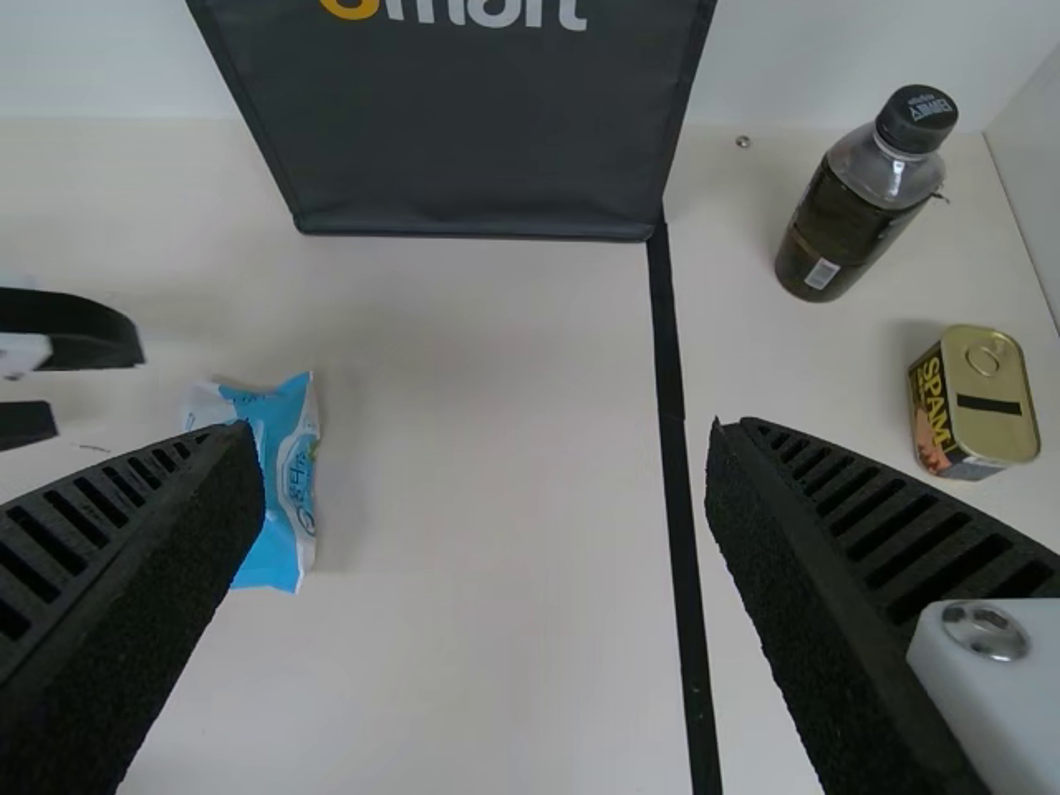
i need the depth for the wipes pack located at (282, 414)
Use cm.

41.6 centimeters.

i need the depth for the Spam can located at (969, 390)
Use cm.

43.5 centimeters.

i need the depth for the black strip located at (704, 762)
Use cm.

37.9 centimeters.

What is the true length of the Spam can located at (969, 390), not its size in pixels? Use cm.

About 10.5 centimeters, I think.

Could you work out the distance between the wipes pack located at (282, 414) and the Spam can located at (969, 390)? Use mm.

Around 456 millimeters, point to point.

